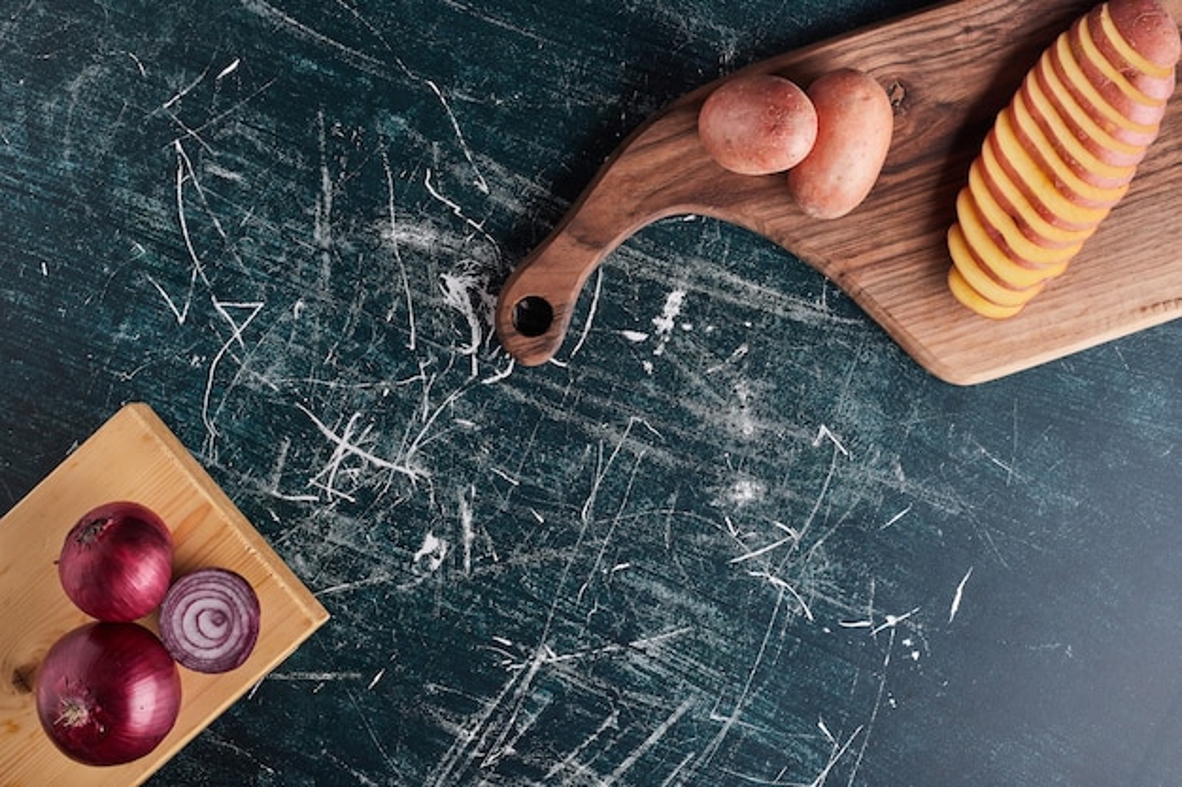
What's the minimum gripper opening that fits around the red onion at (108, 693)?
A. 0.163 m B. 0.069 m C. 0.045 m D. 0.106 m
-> B.
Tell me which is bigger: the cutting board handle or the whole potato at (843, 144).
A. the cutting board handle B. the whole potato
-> A.
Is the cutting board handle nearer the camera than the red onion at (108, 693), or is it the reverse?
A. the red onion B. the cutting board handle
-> A.
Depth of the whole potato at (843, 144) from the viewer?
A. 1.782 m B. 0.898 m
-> B.
